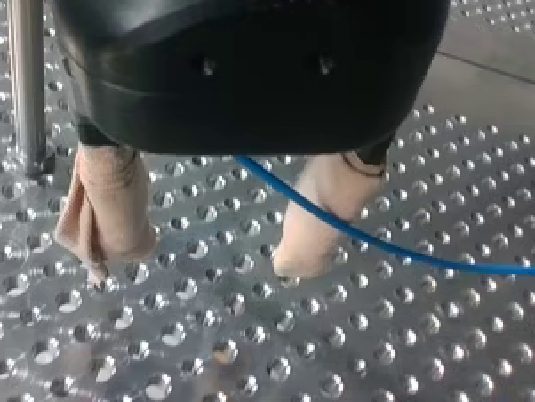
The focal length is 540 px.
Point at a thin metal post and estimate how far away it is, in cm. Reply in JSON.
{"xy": [27, 134], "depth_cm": 22.0}
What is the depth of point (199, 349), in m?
0.196
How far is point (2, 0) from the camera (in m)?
0.309
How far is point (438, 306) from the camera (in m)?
0.229
